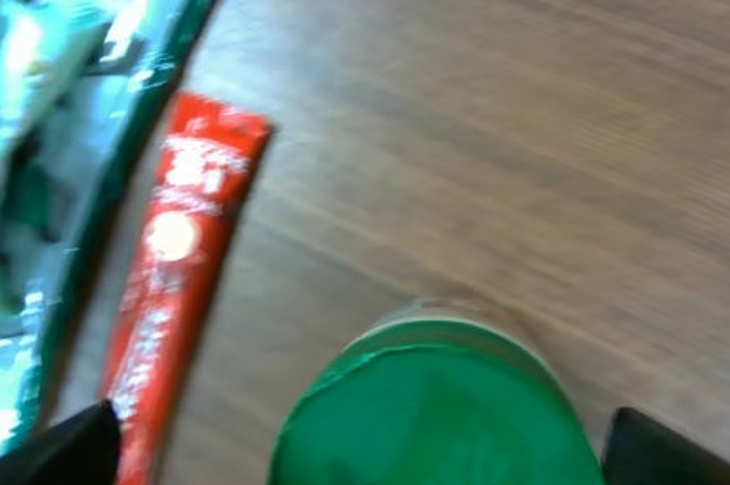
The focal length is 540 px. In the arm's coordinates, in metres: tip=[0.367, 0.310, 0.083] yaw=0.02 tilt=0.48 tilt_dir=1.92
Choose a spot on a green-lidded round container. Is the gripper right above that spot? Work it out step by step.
Green-lidded round container: pixel (436, 436)
Going straight down, the gripper lands at: (366, 423)
Error right in the image: about 0.013 m
Error up in the image: about -0.001 m
Image right, in the arm's axes = (cos(yaw), sin(yaw)) = (cos(0.02), sin(0.02)) = (1.000, 0.020)
Image up, in the arm's axes = (-sin(yaw), cos(yaw)) = (-0.020, 1.000)
Move = error right * image right + error up * image up = 0.013 * (1.000, 0.020) + (-0.001) * (-0.020, 1.000) = (0.013, -0.001) m
Target = tip + move = (0.367, 0.310) + (0.013, -0.001) = (0.380, 0.309) m
Length of the move = sqrt(0.013^2 + (-0.001)^2) = 0.013 m
Lined up (within 0.02 m)? 0.013 < 0.02, so yes
